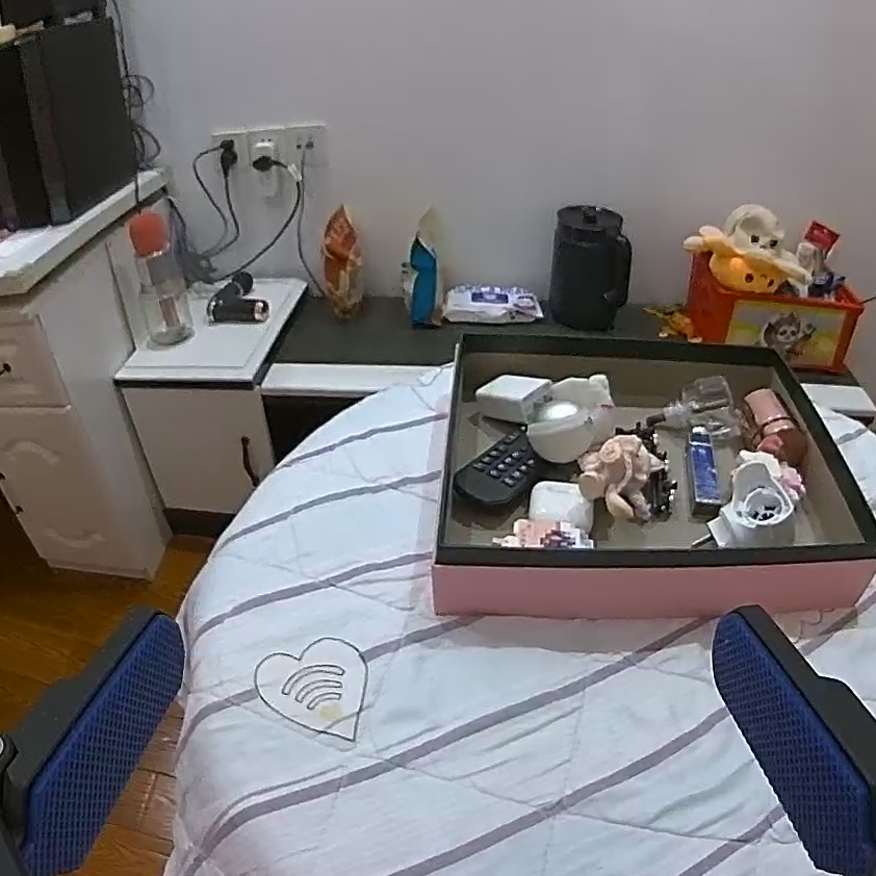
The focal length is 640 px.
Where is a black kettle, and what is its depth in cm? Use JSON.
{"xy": [593, 256], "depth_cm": 114.2}
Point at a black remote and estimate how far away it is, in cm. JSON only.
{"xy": [500, 477], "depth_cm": 43.5}
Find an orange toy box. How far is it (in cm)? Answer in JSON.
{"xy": [813, 331], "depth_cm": 109.0}
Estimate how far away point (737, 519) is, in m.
0.370
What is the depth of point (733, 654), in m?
0.097
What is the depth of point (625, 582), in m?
0.342
